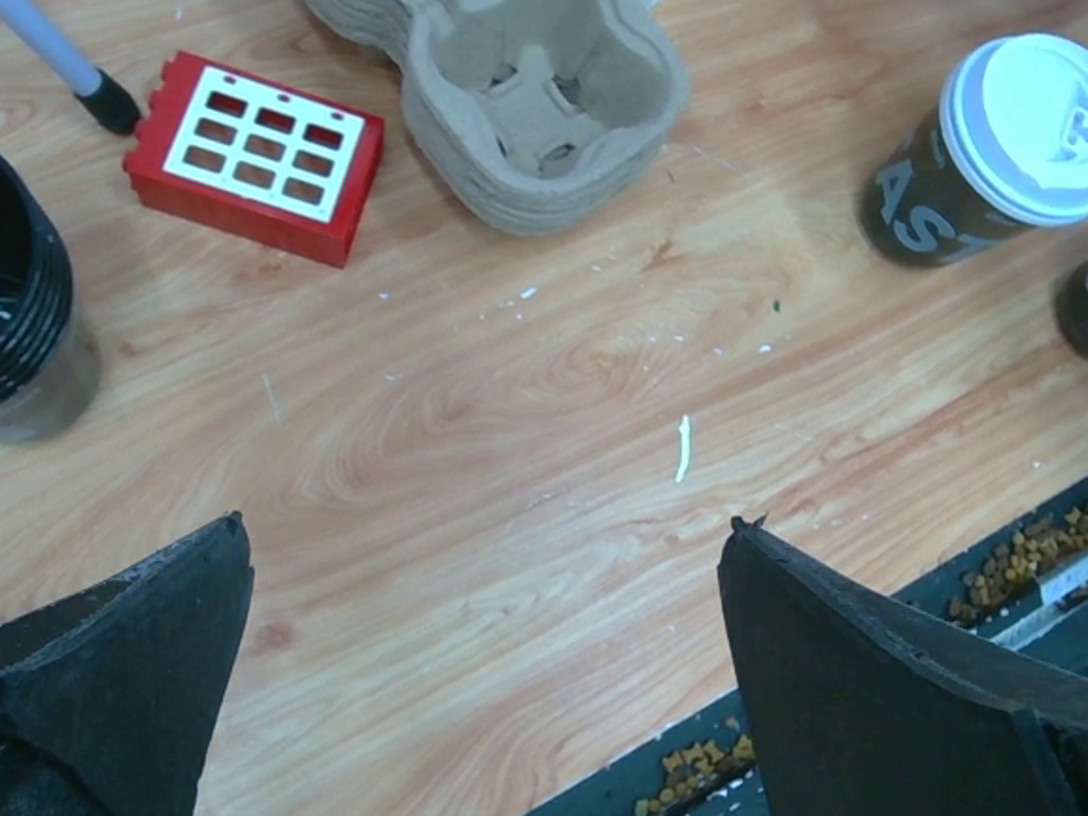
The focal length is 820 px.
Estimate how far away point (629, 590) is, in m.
0.378
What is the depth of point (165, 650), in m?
0.109
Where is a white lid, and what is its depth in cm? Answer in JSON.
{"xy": [1041, 112], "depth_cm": 35.2}
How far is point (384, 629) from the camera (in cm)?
35.4
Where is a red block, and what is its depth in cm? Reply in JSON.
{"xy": [252, 161], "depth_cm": 35.2}
